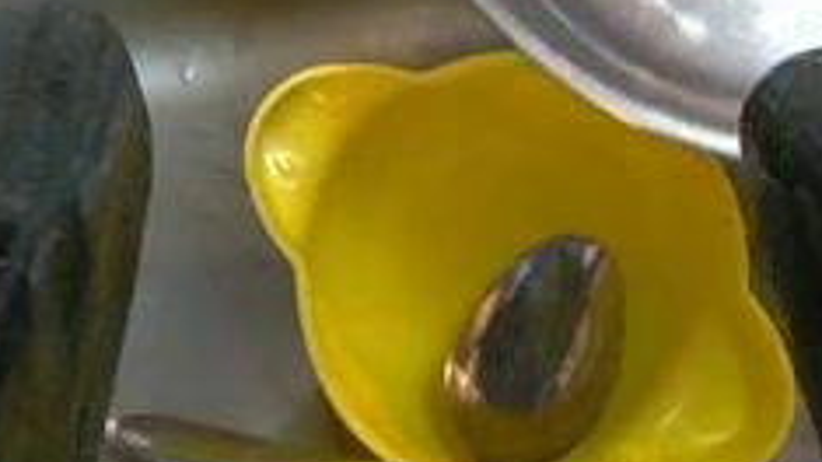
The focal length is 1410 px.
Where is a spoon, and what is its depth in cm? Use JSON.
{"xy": [529, 379], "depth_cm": 33.5}
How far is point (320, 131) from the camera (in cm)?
33.5
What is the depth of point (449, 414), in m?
0.336
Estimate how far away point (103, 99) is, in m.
0.088
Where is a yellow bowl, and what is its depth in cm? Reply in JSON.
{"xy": [404, 187], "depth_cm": 34.1}
